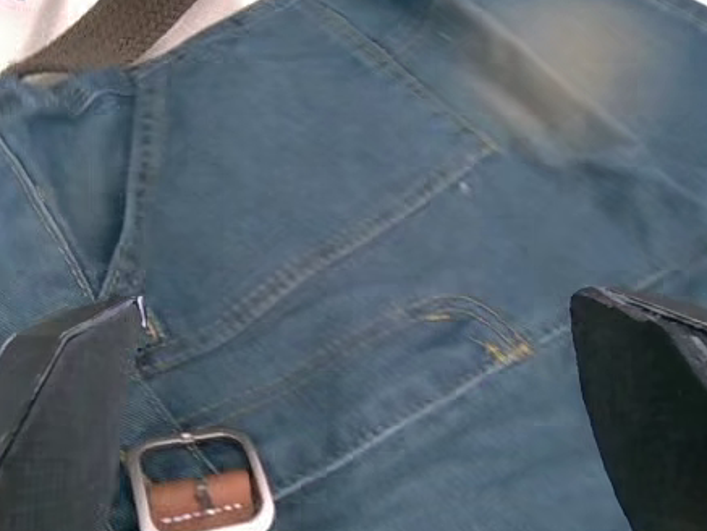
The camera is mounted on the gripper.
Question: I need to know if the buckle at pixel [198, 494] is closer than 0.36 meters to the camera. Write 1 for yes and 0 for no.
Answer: 1

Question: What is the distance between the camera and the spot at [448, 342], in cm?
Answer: Roughly 26.4 centimeters from the viewpoint.

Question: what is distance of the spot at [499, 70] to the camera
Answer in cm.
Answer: The camera is 36.9 centimeters from the spot at [499, 70].

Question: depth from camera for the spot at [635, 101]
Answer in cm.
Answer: Looks like 37.8 centimeters.

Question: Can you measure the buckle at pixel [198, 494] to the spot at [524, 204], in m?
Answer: It comes to 0.206 meters.

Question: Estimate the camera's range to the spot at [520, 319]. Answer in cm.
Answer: I'd estimate 27.7 centimeters.

